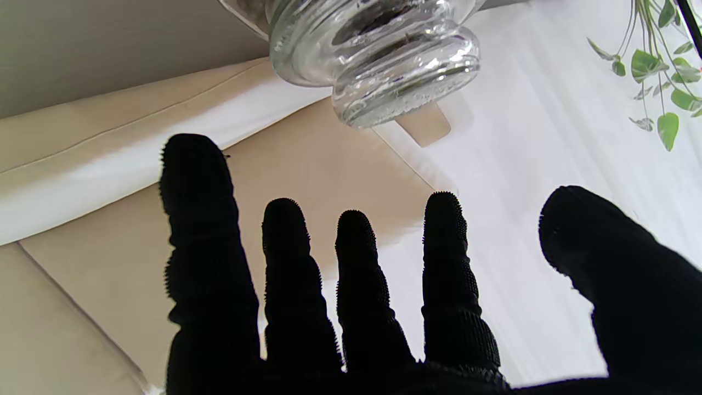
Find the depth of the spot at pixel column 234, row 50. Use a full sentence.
Measured from the camera, the spot at pixel column 234, row 50 is 343 millimeters away.
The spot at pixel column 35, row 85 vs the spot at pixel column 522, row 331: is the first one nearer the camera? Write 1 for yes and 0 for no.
1
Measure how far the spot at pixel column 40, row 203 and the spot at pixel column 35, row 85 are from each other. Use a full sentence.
A string stretched from the spot at pixel column 40, row 203 to the spot at pixel column 35, row 85 would measure 116 millimeters.
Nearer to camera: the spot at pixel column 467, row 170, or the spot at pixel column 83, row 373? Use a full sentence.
The nearer to the camera, of the spot at pixel column 467, row 170 and the spot at pixel column 83, row 373, is the spot at pixel column 83, row 373.
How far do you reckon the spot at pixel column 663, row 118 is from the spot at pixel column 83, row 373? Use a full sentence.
distance from the spot at pixel column 663, row 118 to the spot at pixel column 83, row 373 is roughly 1047 millimeters
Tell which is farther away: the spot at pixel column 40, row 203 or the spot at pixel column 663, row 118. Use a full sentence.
Comparing how far the spot at pixel column 40, row 203 and the spot at pixel column 663, row 118 are from the camera, the farther is the spot at pixel column 663, row 118.
